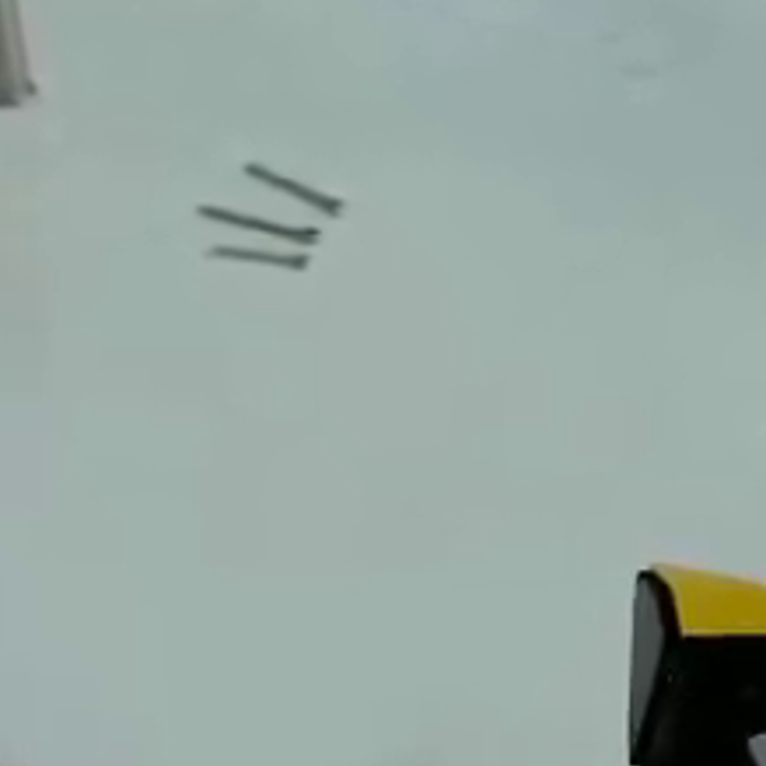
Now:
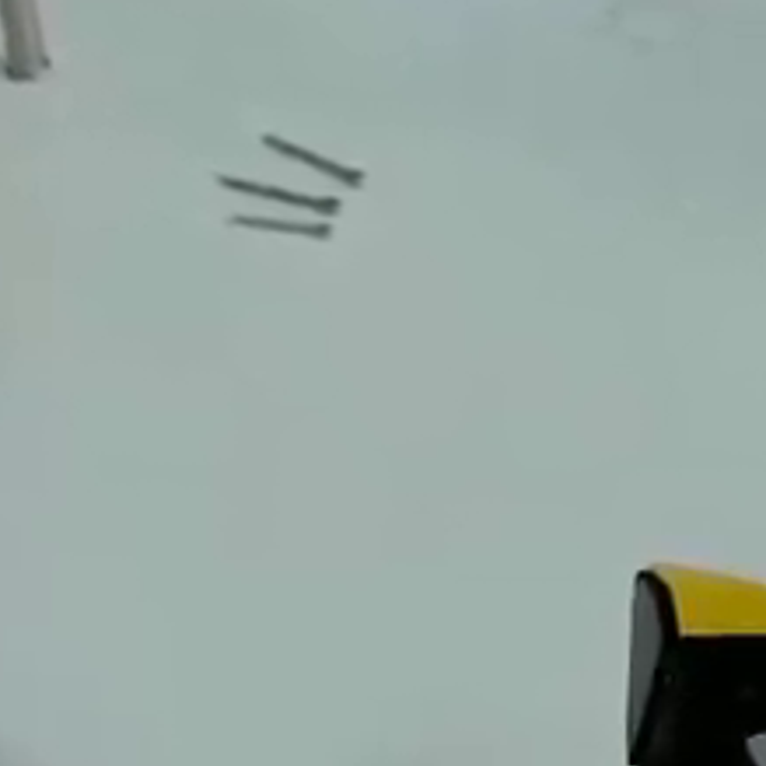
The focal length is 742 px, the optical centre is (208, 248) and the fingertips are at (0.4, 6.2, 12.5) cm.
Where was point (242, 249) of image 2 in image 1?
[228, 276]
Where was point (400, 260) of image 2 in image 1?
[387, 283]
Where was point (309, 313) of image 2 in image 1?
[297, 336]
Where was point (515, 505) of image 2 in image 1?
[499, 523]
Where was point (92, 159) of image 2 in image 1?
[79, 185]
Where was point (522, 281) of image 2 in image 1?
[506, 307]
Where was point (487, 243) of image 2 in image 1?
[471, 269]
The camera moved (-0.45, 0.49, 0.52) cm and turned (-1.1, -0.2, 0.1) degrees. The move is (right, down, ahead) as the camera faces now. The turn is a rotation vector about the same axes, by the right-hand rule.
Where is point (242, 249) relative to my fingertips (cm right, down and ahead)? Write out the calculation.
Match in image 1: (228, 276)
Lens distortion: small
Without the rotation = (228, 276) rotated by (1.1, 0.2, -0.1) degrees = (231, 262)
Disparity in y = 262 - 249 = 13 px
Pixels from centre = 262 - 248 = 14 px
Depth = (focal length · move down - pixels from centre · move ahead) / disparity = (742 · 0.49 - 14 · 0.52) / 13 = (363.58 - 7.28) / 13 = 356.3 / 13 = 27.4 cm
Right of the camera = (x - centre x) · depth / focal length = (242 - 208) · 27.4 / 742 = 1.3 cm
Down from the camera = (y - centre y) · depth / focal length = (249 - 248) · 27.4 / 742 = 0.0 cm
From the fingertips = (right, down, depth) - fingertips = (1.3, 0.0, 27.4) - (0.4, 6.2, 12.5) = (0.9, -6.2, 14.9) cm
Between the fingers? no
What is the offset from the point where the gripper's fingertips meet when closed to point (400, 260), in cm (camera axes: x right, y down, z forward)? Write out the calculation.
Match in image 1: (387, 283)
Lens distortion: too large to triangulate
Depth ≈ 27.8 cm
Right of the camera ≈ 7.4 cm
Down from the camera ≈ 0.5 cm
From the fingertips = (right, down, depth) - fingertips = (7.4, 0.5, 27.8) - (0.4, 6.2, 12.5) = (7.0, -5.7, 15.3) cm
Between the fingers? no
